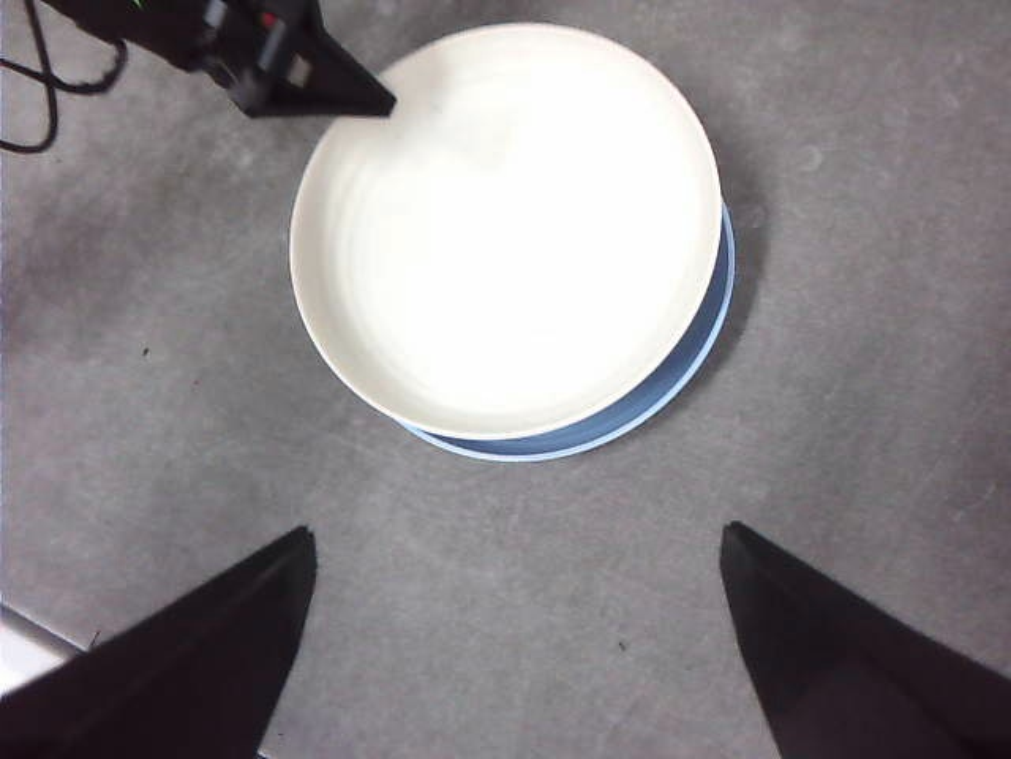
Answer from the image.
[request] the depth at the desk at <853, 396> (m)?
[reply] around 0.325 m
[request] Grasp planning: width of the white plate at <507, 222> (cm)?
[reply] around 20.1 cm
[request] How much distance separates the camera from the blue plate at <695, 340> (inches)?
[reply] around 12.9 in
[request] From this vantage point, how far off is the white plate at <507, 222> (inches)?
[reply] around 14.4 in
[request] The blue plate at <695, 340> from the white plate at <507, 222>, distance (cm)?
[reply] around 11.4 cm
